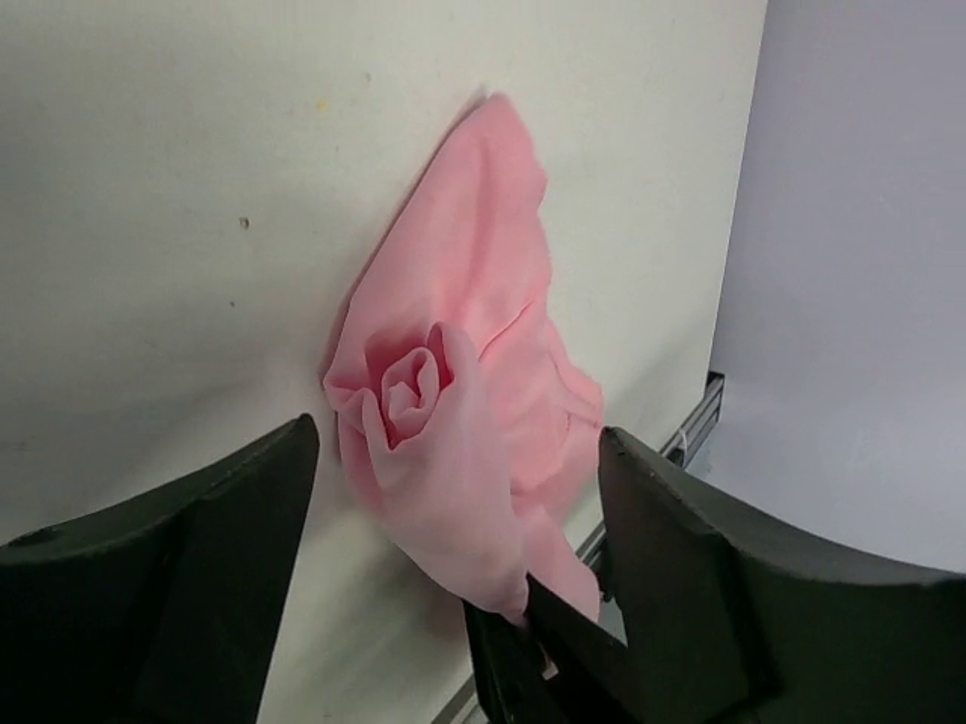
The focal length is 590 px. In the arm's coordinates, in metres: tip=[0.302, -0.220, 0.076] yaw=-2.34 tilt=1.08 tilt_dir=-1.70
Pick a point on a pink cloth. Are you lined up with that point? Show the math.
Pink cloth: at (458, 395)
Spot straight below the gripper: (279, 381)
Error right in the picture ≈ 0.038 m
Error up in the picture ≈ -0.008 m
Picture right, in the arm's axes = (cos(yaw), sin(yaw)) = (cos(-2.34), sin(-2.34)) = (-0.696, -0.718)
Picture up, in the arm's axes = (-sin(yaw), cos(yaw)) = (0.718, -0.696)
Move = error right × picture right + error up × picture up = 0.038 × (-0.696, -0.718) + (-0.008) × (0.718, -0.696) = (-0.032, -0.022) m
Target = tip + move = (0.302, -0.220) + (-0.032, -0.022) = (0.270, -0.242) m
Distance to move = √((-0.032)² + (-0.022)²) = 0.039 m
Lined up (within 0.02 m)? 0.039 ≥ 0.02, so no
